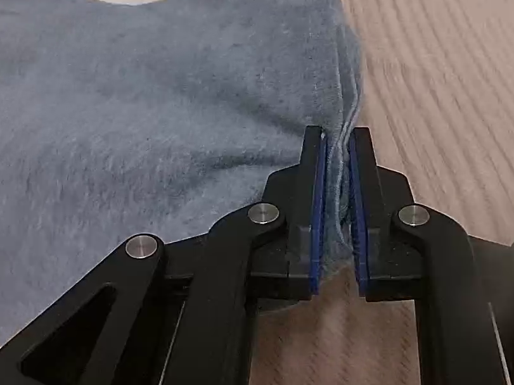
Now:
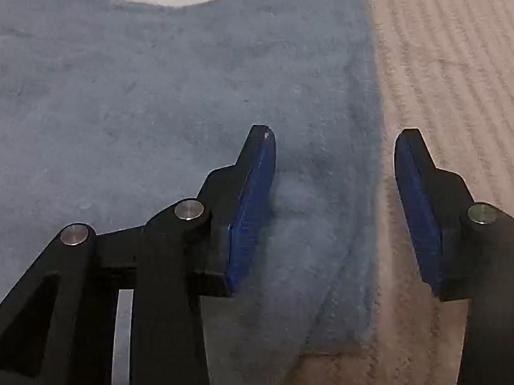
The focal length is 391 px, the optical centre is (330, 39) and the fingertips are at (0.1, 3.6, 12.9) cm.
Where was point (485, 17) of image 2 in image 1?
[447, 28]
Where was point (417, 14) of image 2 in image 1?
[381, 28]
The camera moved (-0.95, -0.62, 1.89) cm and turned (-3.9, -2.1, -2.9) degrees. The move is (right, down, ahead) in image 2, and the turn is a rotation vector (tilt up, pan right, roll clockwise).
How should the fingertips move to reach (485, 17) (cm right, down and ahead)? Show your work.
Same point in image 1: (447, 28)
Lens distortion: too large to triangulate
Estimated depth ≈ 24.1 cm
Right of the camera ≈ 10.2 cm
Down from the camera ≈ -1.4 cm
Offset = (right, down, depth) − fingertips = (10.2, -1.4, 24.1) − (0.1, 3.6, 12.9) = (10.1, -5.0, 11.2) cm
Between the fingers? no
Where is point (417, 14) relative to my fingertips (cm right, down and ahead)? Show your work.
Same point in image 1: (381, 28)
Lens distortion: too large to triangulate
Estimated depth ≈ 22.6 cm
Right of the camera ≈ 5.2 cm
Down from the camera ≈ -1.5 cm
Offset = (right, down, depth) − fingertips = (5.2, -1.5, 22.6) − (0.1, 3.6, 12.9) = (5.1, -5.1, 9.7) cm
Between the fingers? no
